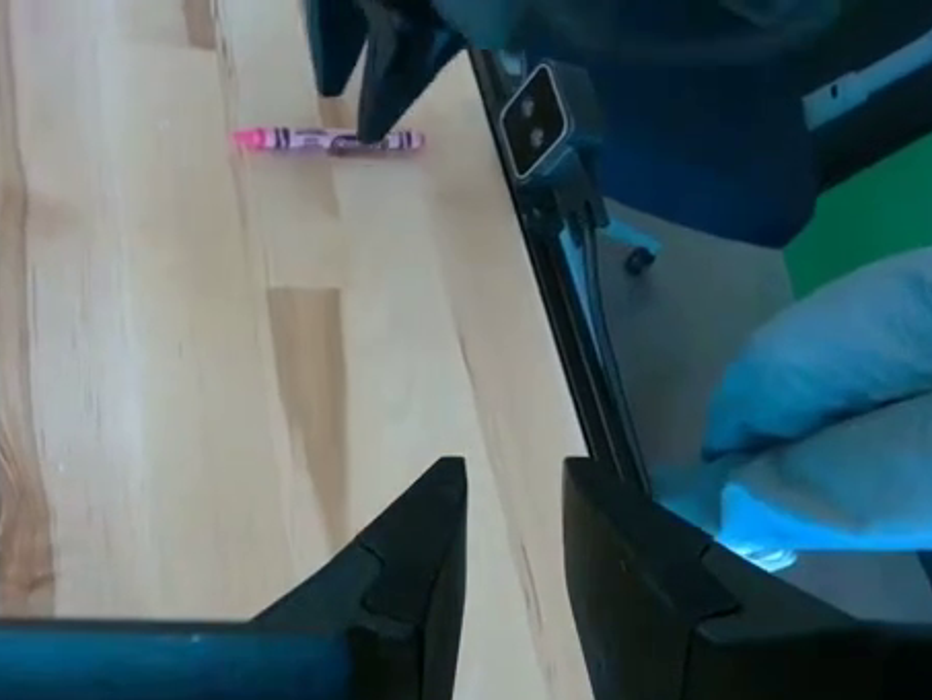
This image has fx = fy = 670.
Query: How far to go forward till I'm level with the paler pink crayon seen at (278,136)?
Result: 0.223 meters forward.
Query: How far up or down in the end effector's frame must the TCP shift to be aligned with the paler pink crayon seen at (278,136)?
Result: 0.055 meters up.
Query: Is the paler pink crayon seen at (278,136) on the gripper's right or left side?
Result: left
